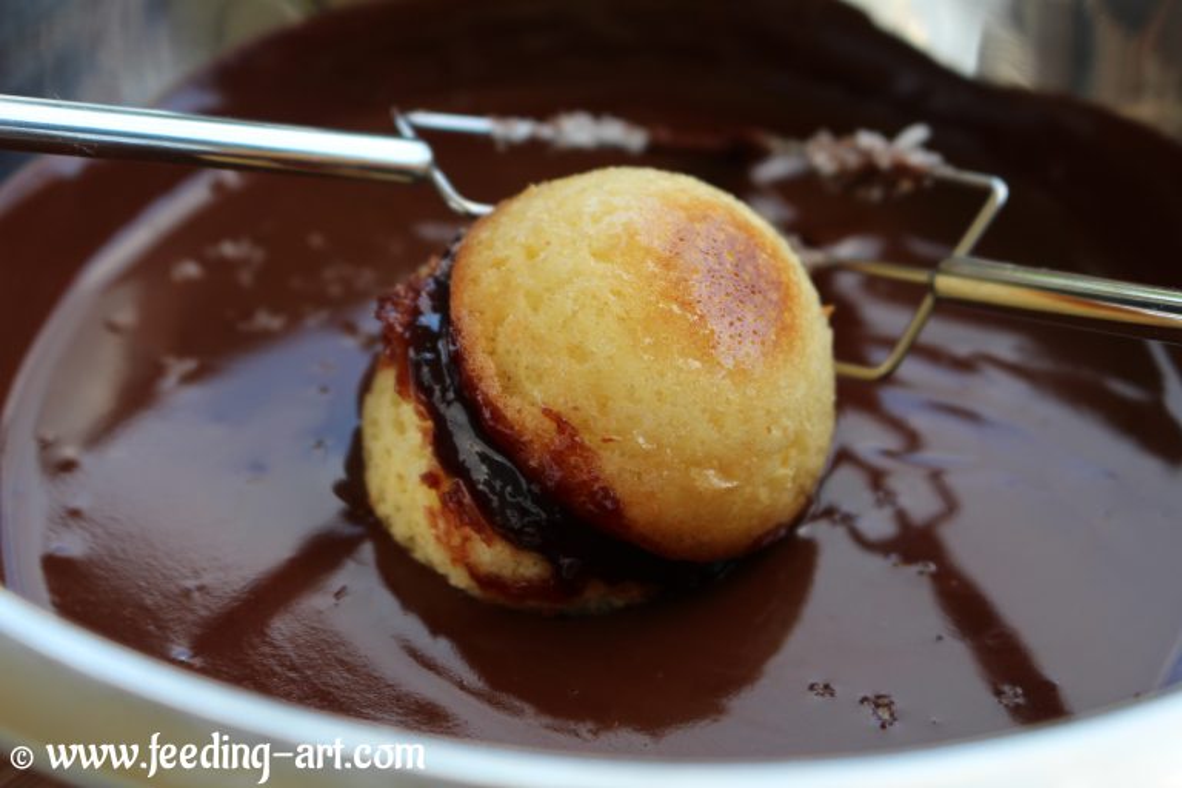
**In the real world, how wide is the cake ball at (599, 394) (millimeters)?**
40 millimeters

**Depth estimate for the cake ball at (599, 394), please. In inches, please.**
6.3 inches

